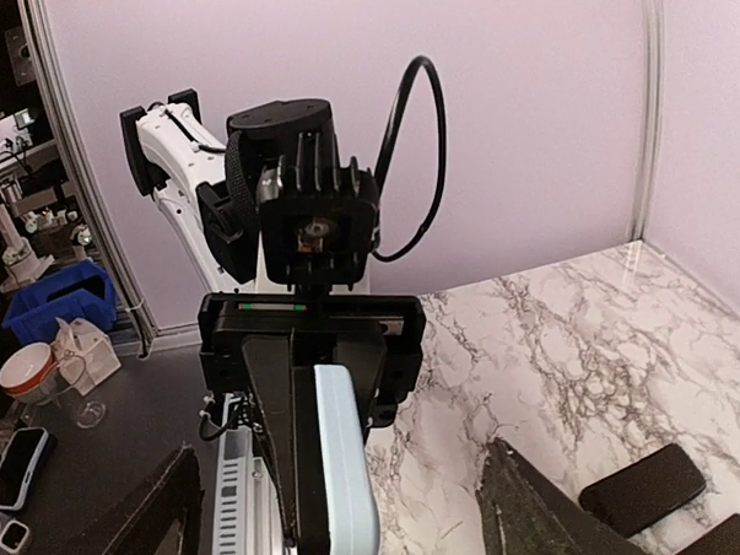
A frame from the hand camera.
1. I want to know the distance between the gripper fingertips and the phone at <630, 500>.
42.7 cm
